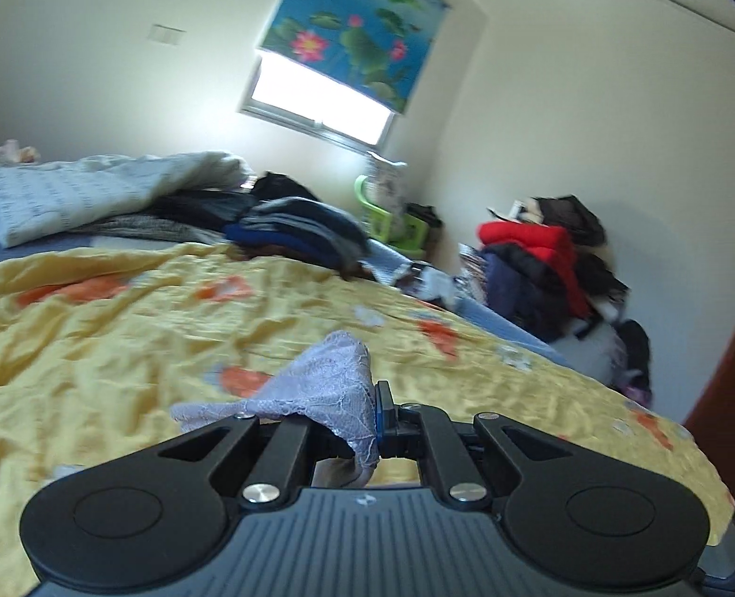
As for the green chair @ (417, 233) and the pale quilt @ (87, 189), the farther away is the green chair.
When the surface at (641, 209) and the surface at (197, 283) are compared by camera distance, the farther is the surface at (641, 209).
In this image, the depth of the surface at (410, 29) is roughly 205.8 cm.
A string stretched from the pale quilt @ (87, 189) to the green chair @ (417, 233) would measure 212.1 cm.
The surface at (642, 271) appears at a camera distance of 169.3 cm.
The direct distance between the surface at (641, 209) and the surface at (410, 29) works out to 204.5 cm.
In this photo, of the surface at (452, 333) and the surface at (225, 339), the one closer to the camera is the surface at (225, 339).
